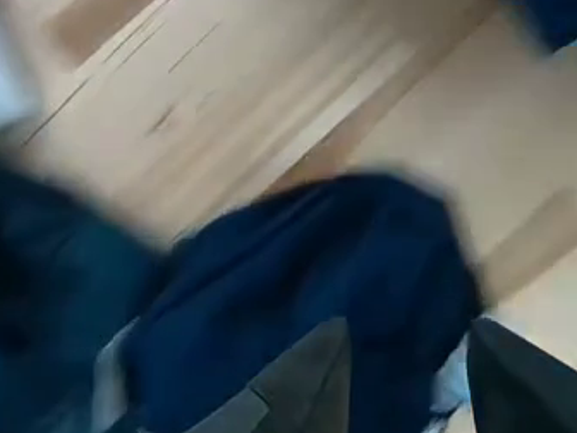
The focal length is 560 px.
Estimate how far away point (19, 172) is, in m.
0.217
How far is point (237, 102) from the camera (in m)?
0.241
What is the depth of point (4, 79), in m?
0.216
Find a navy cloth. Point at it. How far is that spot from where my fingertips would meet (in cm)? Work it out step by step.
Where the fingertips would meet: pixel (416, 347), depth ≈ 11.0 cm
Navy cloth: pixel (339, 248), depth ≈ 21.4 cm
Ahead = object depth - fingertip depth = 21.4 - 11.0 = 10.4 cm
Right of the fingertips ≈ -2.0 cm
Down from the fingertips ≈ -2.0 cm
Distance = sqrt(ahead^2 + right^2 + down^2) = sqrt(10.4^2 + (-2.0)^2 + (-2.0)^2) = 10.8 cm
